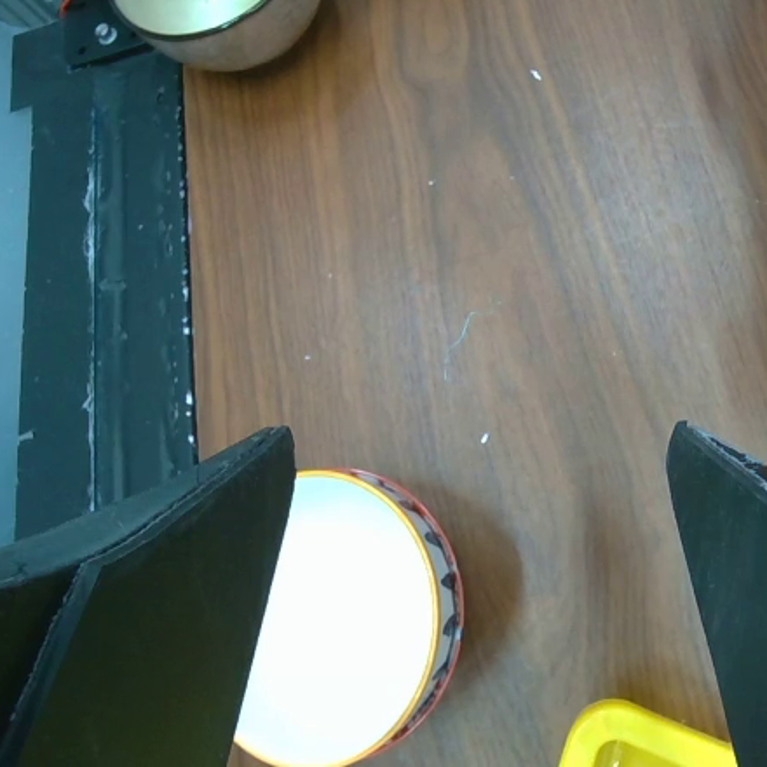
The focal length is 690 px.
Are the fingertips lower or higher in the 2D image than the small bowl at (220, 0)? lower
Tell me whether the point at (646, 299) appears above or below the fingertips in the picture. above
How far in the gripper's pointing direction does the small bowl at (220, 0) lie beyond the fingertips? 37.7 cm
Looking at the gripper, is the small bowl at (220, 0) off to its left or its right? left
